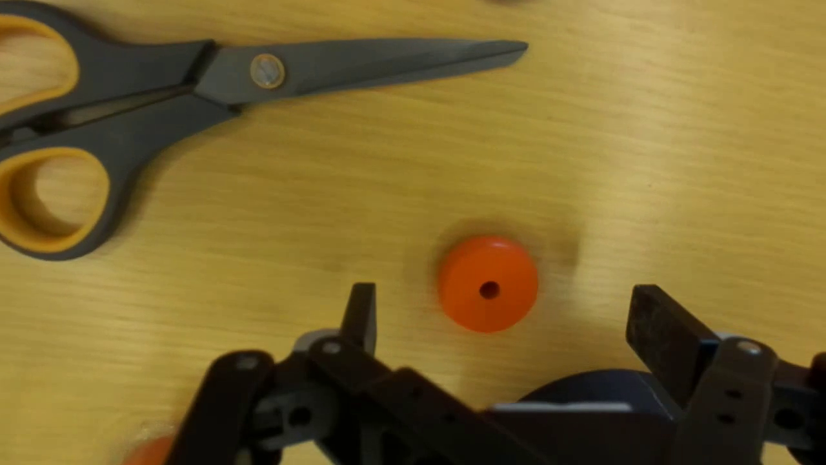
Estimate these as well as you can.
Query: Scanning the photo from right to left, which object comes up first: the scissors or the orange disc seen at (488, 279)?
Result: the orange disc
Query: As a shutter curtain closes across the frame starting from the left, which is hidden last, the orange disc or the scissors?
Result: the orange disc
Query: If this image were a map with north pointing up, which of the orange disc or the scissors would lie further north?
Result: the scissors
